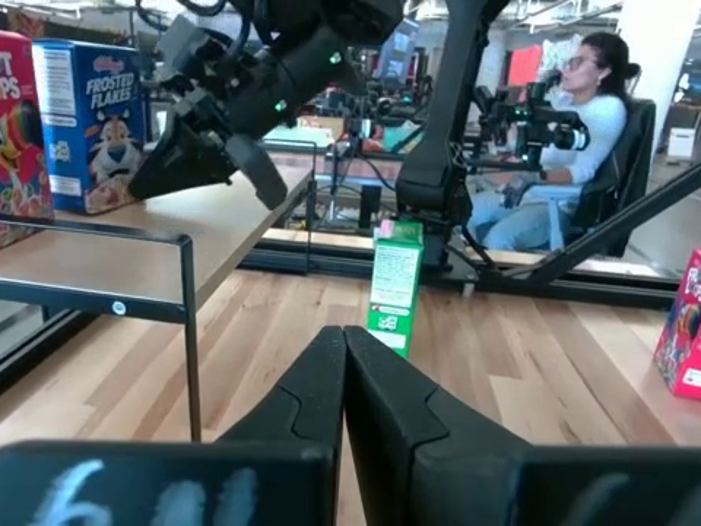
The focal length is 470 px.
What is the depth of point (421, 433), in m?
0.060
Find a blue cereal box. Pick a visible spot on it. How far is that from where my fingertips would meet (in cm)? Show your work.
Where the fingertips would meet: pixel (348, 349), depth ≈ 11.0 cm
Blue cereal box: pixel (91, 103), depth ≈ 33.8 cm
Ahead = object depth − fingertip depth = 33.8 − 11.0 = 22.8 cm
Right of the fingertips ≈ -16.3 cm
Down from the fingertips ≈ -13.7 cm
Straight-line distance = √(ahead² + right² + down²) = √(22.8² + (-16.3)² + (-13.7)²) = 31.2 cm
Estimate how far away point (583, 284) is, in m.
0.626
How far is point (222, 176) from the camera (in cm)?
40.4
